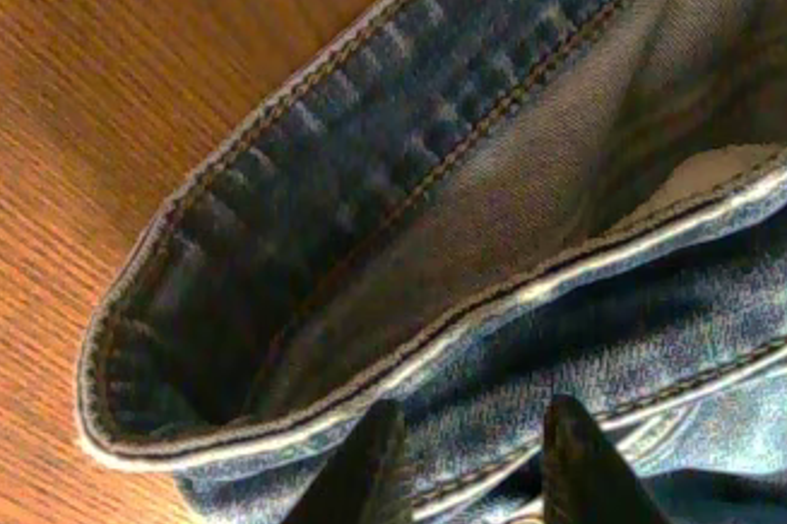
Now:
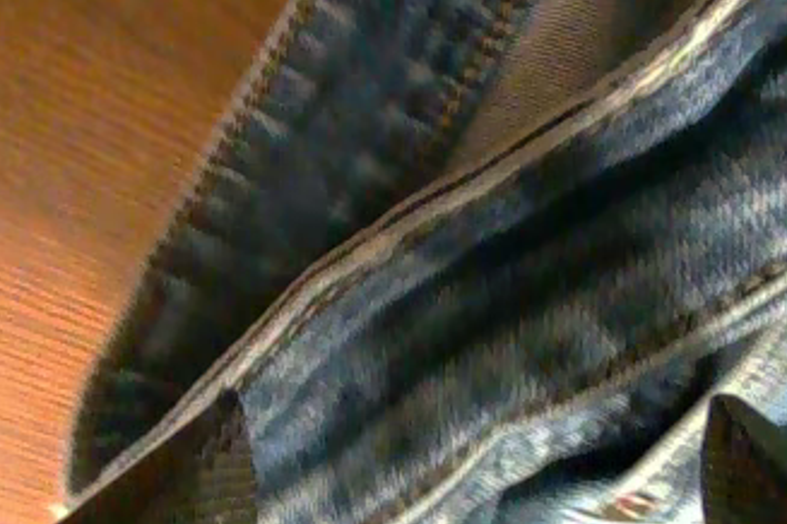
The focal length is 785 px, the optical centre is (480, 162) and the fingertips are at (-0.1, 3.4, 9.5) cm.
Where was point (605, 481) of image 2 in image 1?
[519, 501]
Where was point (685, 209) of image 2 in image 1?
[737, 287]
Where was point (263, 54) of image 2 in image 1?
[324, 54]
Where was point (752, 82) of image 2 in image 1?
out of view
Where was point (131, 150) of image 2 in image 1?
[168, 104]
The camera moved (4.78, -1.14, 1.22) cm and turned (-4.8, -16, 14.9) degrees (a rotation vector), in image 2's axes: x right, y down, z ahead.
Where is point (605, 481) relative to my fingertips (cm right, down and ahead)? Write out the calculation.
In image 1: (519, 501)
Lens distortion: small
Without the rotation = (519, 501) rotated by (4.8, 16, -14.9) degrees = (824, 395)
Disparity in x = 824 - 605 = 219 px
Pixels from centre = 824 - 480 = 344 px
Depth = (focal length * move right - pixels from centre * move ahead) / disparity = (785 * 4.78 - 344 * 1.22) / 219 = (3752.3 - 419.68) / 219 = 3332.62 / 219 = 15.2 cm
Right of the camera = (x - centre x) * depth / focal length = (605 - 480) * 15.2 / 785 = 2.4 cm
Down from the camera = (y - centre y) * depth / focal length = (481 - 162) * 15.2 / 785 = 6.2 cm
Offset = (right, down, depth) - fingertips = (2.4, 6.2, 15.2) - (-0.1, 3.4, 9.5) = (2.5, 2.8, 5.7) cm
Is that point where the fingertips would close? no
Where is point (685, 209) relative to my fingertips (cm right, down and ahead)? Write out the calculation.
In image 1: (737, 287)
Lens distortion: small
Without the rotation = (737, 287) rotated by (4.8, 16, -14.9) degrees = (1026, 123)
Disparity in x = 1026 - 685 = 341 px
Pixels from centre = 1026 - 480 = 546 px
Depth = (focal length * move right - pixels from centre * move ahead) / disparity = (785 * 4.78 - 546 * 1.22) / 341 = (3752.3 - 666.12) / 341 = 3086.18 / 341 = 9.1 cm
Right of the camera = (x - centre x) * depth / focal length = (685 - 480) * 9.1 / 785 = 2.4 cm
Down from the camera = (y - centre y) * depth / focal length = (209 - 162) * 9.1 / 785 = 0.5 cm
Offset = (right, down, depth) - fingertips = (2.4, 0.5, 9.1) - (-0.1, 3.4, 9.5) = (2.5, -2.9, -0.4) cm
Is that point where the fingertips would close? no
